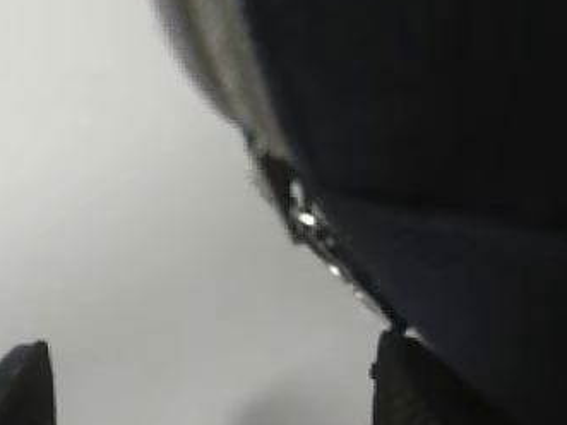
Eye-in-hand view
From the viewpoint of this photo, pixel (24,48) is 24.1 cm away.
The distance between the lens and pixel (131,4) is 24.0 cm.
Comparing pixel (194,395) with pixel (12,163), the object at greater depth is pixel (12,163).
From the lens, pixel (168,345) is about 18.8 cm away.
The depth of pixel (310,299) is 18.5 cm.
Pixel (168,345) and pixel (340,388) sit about 4.0 cm from each other.
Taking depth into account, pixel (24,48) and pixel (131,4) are 3.4 cm apart.
